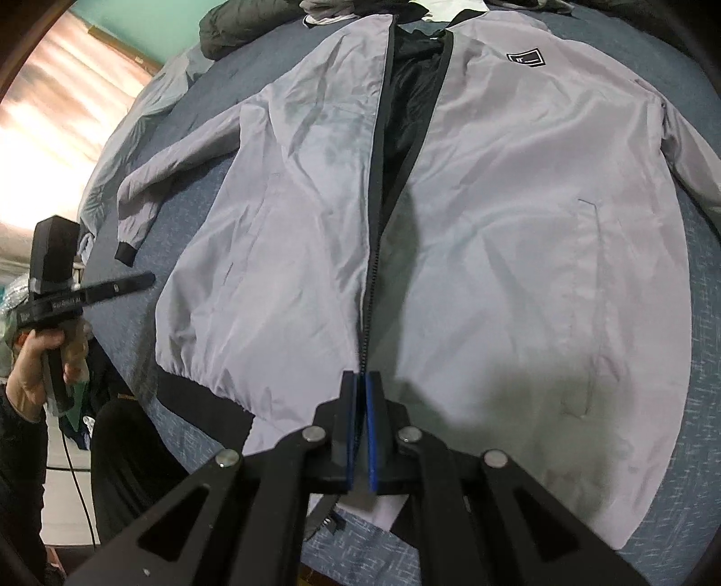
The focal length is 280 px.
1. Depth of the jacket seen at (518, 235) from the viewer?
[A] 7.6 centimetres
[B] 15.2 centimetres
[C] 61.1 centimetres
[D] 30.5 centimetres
B
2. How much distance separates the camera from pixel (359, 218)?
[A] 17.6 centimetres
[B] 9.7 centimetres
A
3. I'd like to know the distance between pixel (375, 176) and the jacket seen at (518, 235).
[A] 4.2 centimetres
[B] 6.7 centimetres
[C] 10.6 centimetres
C
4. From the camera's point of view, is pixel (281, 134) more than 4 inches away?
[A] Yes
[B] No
A
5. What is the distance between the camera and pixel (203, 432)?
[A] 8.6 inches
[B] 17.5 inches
A
